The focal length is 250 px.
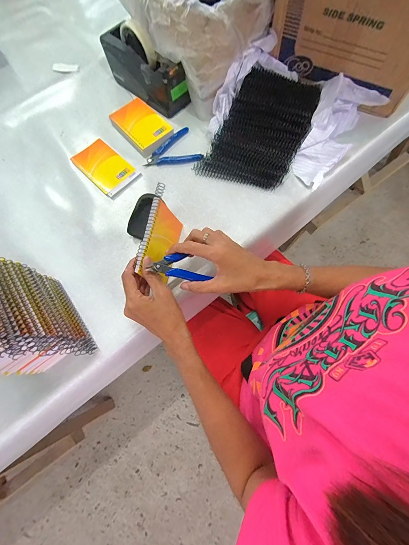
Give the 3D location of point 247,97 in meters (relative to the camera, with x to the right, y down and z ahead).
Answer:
(0.084, -0.345, 0.500)

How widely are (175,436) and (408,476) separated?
1.088 meters

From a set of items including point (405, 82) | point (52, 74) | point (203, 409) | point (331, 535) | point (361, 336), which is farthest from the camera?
point (52, 74)

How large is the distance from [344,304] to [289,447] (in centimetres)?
16.0

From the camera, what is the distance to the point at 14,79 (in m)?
0.625

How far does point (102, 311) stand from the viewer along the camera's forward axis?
16.99 inches

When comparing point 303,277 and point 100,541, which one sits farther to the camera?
point 100,541

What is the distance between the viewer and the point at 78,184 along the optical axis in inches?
20.27

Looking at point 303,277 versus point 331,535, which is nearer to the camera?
point 331,535

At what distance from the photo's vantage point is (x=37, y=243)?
48.1cm

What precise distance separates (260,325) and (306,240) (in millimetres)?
776

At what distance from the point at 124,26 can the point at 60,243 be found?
1.428 feet

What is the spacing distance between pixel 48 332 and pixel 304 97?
603 mm

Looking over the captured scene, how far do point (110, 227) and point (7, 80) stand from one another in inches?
20.19

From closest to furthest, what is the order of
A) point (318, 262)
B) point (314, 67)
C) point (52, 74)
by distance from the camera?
point (314, 67) < point (52, 74) < point (318, 262)

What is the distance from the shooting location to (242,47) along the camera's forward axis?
45.5 cm

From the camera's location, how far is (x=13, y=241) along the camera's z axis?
0.483 meters

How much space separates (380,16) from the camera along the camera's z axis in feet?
1.286

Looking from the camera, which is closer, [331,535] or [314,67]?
[331,535]

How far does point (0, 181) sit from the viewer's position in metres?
0.527

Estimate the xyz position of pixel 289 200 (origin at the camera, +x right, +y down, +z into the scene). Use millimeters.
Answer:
(157, -134, 473)

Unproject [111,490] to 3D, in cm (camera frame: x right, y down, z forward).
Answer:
(-35.7, 84.1, 98.2)

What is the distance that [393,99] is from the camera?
0.474 metres
